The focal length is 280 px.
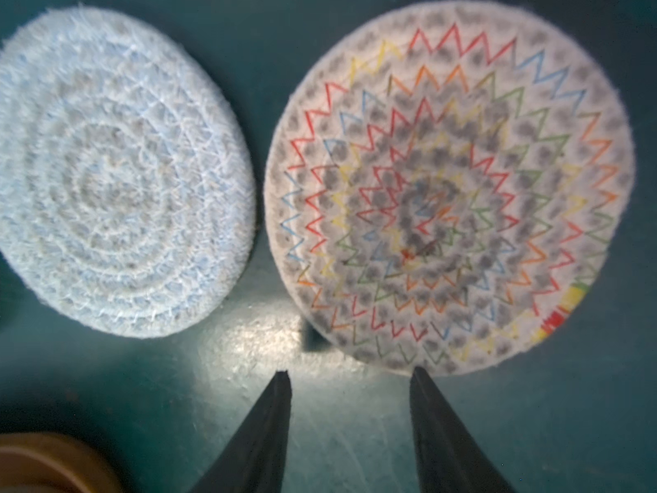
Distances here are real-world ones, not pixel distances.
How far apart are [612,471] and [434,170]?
129 mm

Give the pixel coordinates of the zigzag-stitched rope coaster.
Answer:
(447, 182)

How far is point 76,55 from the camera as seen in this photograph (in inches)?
3.55

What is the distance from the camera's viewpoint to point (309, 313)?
0.342 ft

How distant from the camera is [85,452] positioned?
0.442 ft

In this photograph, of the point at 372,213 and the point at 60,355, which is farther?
the point at 60,355

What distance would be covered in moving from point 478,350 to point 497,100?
7.7cm

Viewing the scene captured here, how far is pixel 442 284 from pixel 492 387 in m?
0.044

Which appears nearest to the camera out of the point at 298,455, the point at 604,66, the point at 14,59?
the point at 604,66

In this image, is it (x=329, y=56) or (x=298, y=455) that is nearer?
(x=329, y=56)

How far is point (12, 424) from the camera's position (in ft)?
0.474

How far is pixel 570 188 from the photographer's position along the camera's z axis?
0.080m

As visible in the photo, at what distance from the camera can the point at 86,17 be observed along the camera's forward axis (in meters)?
0.087

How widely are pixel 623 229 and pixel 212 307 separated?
14.1cm

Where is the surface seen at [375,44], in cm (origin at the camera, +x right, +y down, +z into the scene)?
(1.4, -5.4, 7.7)

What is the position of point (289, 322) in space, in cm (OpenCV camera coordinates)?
(-1.5, 2.7, 10.8)

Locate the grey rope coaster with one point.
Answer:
[113,170]

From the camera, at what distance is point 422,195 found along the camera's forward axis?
0.086m

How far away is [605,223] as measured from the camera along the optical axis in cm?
8.1
